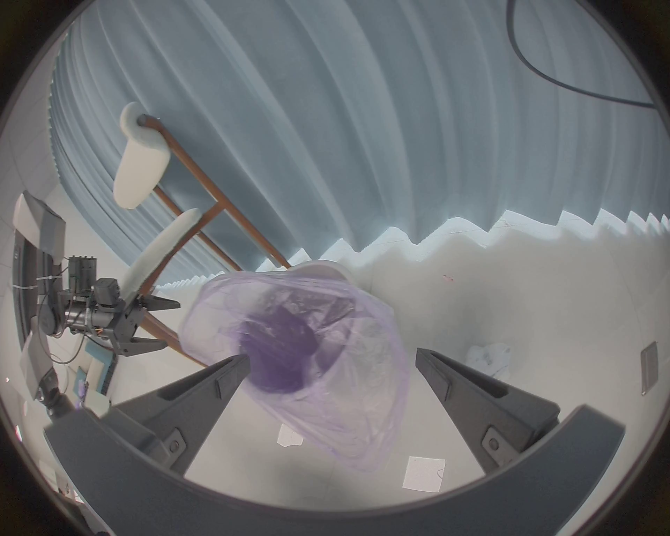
Q: Camera distance of point 246,240 in cm?
A: 79.6 cm.
Q: Is point 229,412 at less than 34 cm from the camera?
A: No.
Q: which is nearer, point 475,290 or point 365,216
A: Point 475,290.
Q: What's the front-to-back distance from point 401,189 to point 213,163, relative to the camera in cm?
A: 7.1 cm.
Q: From where this photo was taken, how far away is point 178,182 in cm?
A: 52.1 cm.
Q: Taking depth into account, what's the distance between point 365,216 and point 401,189 in cm?
A: 14.7 cm.
